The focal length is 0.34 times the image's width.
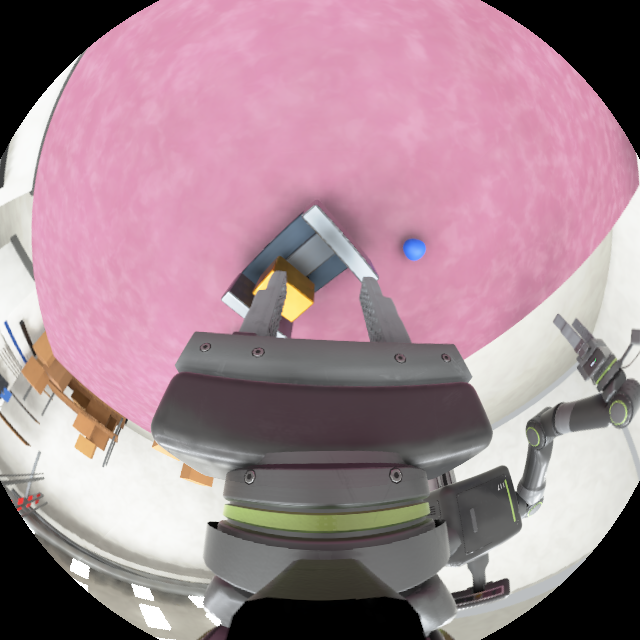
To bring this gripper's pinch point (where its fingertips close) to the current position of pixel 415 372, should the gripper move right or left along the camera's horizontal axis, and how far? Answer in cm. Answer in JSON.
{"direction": "right", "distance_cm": 3.0}

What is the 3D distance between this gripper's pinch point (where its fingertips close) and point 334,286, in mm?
147

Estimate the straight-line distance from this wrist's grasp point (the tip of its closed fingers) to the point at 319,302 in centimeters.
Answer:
16.2

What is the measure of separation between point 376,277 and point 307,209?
0.091 meters

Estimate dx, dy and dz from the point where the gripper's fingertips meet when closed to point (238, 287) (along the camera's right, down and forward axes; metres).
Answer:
(-0.094, -0.010, 0.066)

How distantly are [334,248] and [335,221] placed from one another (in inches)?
1.14

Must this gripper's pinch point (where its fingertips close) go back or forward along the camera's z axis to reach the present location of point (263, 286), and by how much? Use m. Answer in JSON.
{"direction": "forward", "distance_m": 0.060}

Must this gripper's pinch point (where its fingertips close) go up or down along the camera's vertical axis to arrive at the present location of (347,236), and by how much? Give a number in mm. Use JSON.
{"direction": "up", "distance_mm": 51}

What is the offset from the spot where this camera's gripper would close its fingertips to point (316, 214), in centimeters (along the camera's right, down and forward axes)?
(-0.6, -6.2, 0.4)

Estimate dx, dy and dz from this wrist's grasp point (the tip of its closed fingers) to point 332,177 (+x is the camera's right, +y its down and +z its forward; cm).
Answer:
(1.2, -14.0, 5.3)

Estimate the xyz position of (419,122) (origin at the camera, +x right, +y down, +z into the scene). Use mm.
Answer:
(119, -236, 160)

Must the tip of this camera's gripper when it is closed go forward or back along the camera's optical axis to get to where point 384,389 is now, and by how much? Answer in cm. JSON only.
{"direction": "back", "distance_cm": 10.0}

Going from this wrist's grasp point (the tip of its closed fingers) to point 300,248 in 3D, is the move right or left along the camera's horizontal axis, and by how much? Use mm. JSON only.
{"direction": "left", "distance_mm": 26}

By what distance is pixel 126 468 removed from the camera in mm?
3045

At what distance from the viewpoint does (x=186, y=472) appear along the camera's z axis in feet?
7.251

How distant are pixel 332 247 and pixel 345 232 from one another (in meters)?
0.028

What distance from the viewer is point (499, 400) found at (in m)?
2.364

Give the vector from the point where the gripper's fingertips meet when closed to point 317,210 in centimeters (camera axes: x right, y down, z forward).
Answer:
(-0.5, -6.4, 0.2)

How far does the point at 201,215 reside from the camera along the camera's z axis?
0.236 meters

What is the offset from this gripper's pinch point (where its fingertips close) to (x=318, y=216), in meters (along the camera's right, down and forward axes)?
(-0.004, -0.060, 0.005)
